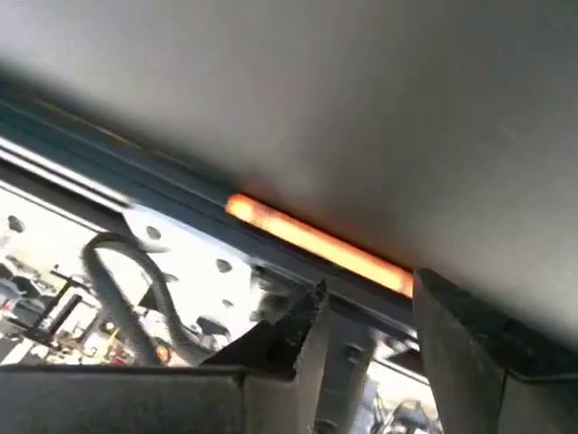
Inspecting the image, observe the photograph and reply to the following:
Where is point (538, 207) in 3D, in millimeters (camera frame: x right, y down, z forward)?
(63, -2, 92)

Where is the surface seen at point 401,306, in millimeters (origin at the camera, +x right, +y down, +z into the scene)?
(42, 33, 141)

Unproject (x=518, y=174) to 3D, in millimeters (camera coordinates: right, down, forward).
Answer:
(54, -10, 86)

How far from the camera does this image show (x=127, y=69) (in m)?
0.117

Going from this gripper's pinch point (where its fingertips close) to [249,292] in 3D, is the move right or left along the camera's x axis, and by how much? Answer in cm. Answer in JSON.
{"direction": "left", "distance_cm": 3.7}

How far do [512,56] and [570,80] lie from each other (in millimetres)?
11

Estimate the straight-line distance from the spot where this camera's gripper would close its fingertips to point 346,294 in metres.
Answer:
0.032

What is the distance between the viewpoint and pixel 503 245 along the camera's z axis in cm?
11.0

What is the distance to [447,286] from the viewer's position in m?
0.089

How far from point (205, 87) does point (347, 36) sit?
0.152ft

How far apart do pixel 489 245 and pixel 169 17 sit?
4.18 inches

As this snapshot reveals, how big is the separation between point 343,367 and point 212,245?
0.064m

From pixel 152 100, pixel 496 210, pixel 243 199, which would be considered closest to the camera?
pixel 496 210

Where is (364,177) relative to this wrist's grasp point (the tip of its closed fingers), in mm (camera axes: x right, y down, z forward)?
(1, -31, 4)

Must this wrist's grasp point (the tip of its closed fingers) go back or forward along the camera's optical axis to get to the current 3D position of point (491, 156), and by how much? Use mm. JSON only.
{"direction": "back", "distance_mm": 22}

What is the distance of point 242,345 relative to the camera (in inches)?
2.58

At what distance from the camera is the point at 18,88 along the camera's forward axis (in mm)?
153

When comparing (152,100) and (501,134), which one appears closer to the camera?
(501,134)

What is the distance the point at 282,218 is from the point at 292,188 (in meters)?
0.015

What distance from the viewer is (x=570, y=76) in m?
0.064

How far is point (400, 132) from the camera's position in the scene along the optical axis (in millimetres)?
92

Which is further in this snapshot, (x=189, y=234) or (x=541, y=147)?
(x=189, y=234)

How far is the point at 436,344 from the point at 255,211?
0.269 feet

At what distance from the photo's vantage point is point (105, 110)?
141 millimetres

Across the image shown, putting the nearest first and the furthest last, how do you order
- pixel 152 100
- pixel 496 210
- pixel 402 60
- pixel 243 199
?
pixel 402 60 < pixel 496 210 < pixel 152 100 < pixel 243 199

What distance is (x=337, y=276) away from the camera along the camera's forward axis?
14.3 centimetres

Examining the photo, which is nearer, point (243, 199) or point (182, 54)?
point (182, 54)
